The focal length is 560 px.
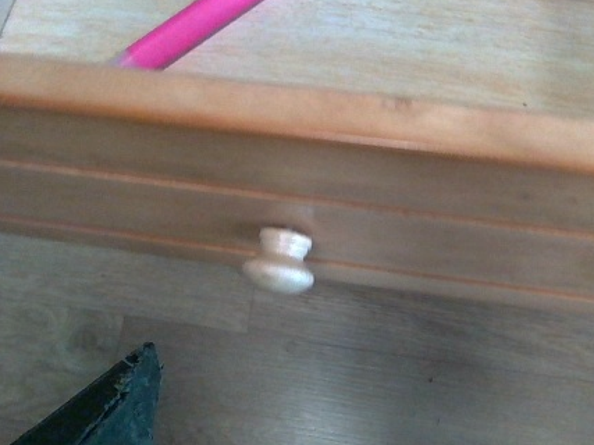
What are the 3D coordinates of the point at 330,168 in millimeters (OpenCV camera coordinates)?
(9, -14, 142)

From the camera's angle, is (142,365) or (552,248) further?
(552,248)

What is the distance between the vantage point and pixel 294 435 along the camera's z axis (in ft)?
1.609

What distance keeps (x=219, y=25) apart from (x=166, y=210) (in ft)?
0.378

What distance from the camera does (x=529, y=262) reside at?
179 millimetres

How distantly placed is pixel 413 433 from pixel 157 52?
38.1cm

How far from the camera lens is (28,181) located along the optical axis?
0.643 feet

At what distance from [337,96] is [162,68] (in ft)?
0.537

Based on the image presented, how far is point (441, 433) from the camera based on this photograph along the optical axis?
47.6 centimetres

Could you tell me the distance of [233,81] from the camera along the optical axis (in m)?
0.134

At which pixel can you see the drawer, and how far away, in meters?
(470, 244), 0.174 meters

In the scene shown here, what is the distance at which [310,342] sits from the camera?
51.7 cm

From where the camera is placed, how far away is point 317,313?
1.725 feet

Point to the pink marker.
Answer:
(209,9)

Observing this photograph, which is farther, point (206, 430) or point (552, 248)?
point (206, 430)

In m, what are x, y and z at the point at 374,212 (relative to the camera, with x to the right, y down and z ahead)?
(0.023, -0.003, 0.163)

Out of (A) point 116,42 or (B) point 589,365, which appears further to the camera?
(B) point 589,365

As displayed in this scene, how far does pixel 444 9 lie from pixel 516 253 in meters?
0.145

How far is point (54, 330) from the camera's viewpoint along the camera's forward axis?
0.551 metres
